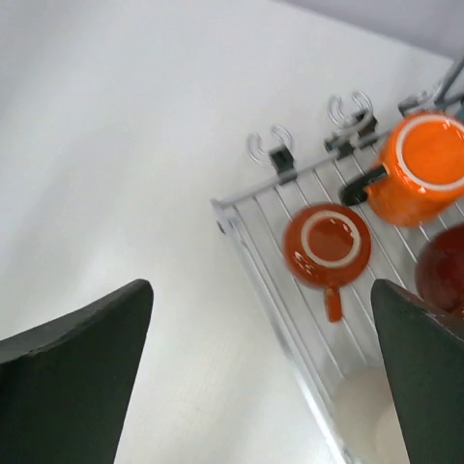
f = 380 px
Relative to the orange-red mug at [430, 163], is steering to the left a move away from or toward it?
away from
Assuming grippers parked at each side edge of the image and the closer one picks things up, will the left gripper pick up the orange-red mug?
no
